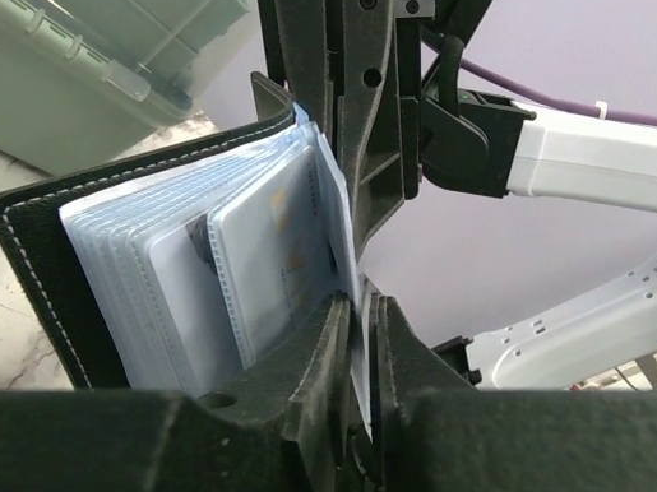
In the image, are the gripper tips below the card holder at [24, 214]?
yes
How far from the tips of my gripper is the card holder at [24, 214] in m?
around 0.087 m
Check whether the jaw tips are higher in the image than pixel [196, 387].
yes
